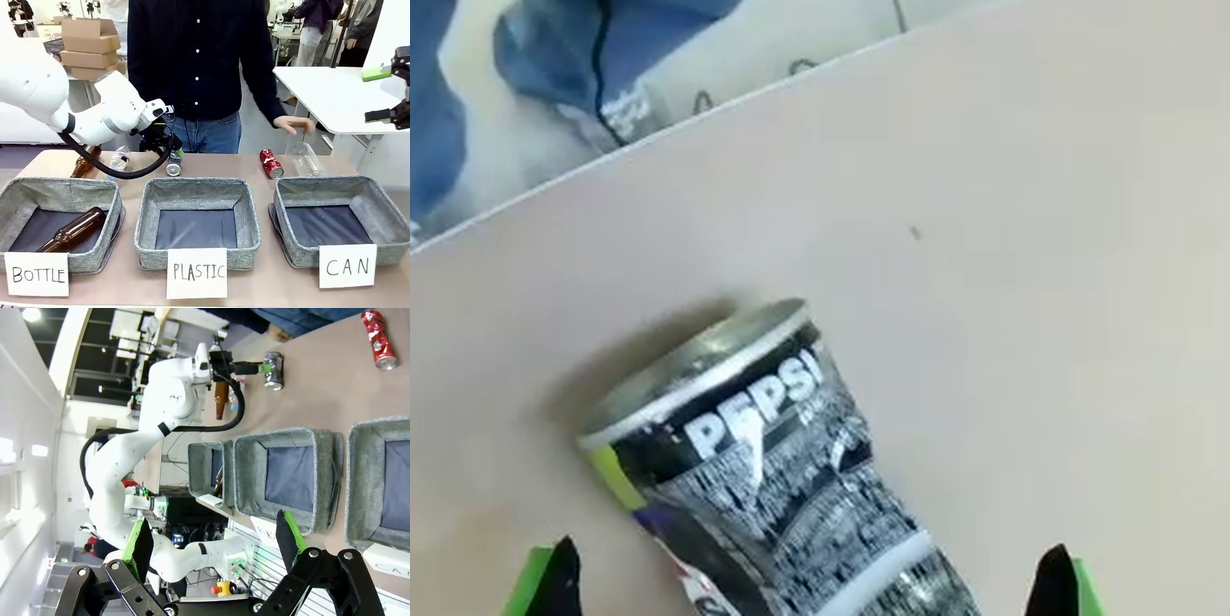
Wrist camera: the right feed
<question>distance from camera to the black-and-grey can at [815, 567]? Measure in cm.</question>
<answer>It's about 14.4 cm away.</answer>
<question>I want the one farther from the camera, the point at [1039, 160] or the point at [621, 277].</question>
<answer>That would be the point at [1039, 160].</answer>
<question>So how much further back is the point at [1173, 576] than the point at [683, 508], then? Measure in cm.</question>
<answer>Depth difference is 9.8 cm.</answer>
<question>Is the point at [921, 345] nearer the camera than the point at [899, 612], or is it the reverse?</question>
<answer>The point at [899, 612] is in front.</answer>
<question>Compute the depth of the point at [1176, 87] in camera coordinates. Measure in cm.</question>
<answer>24.4 cm, roughly.</answer>
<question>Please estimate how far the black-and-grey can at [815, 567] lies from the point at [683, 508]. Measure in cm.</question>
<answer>That's roughly 2.7 cm.</answer>
